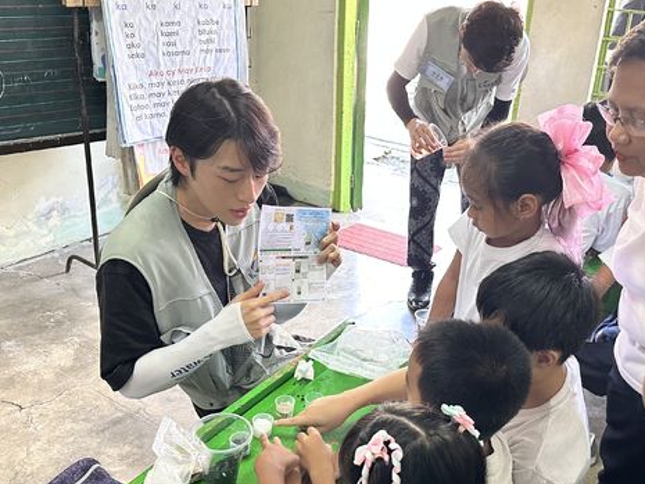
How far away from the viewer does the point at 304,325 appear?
363cm

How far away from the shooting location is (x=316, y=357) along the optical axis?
5.90ft

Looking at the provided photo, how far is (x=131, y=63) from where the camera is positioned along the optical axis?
3.67 metres

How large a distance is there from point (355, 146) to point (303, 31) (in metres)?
0.94

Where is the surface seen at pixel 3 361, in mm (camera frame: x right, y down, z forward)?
(-1548, 590, 3246)

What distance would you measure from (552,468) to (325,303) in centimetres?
263

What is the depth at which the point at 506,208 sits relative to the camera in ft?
5.87

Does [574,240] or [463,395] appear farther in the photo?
[574,240]

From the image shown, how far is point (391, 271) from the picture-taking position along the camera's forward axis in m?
4.26

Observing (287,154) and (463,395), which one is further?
(287,154)

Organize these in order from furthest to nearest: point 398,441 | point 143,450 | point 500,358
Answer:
point 143,450 > point 500,358 > point 398,441

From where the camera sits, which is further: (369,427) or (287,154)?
(287,154)

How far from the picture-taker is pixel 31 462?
2.60 meters

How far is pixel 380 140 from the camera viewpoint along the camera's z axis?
7305mm

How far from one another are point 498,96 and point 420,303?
4.11 ft

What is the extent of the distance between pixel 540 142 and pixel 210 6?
2.79m

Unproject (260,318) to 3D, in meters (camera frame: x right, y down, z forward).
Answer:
(-0.15, 0.19, 1.60)

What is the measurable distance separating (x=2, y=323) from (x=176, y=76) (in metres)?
1.68

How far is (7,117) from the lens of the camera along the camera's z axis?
11.5 ft

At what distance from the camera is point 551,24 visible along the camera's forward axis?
14.9ft

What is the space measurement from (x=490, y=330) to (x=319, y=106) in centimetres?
402

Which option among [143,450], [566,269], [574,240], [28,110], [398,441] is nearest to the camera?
[398,441]

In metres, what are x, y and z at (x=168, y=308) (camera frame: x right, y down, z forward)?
(-0.39, 0.17, 1.66)
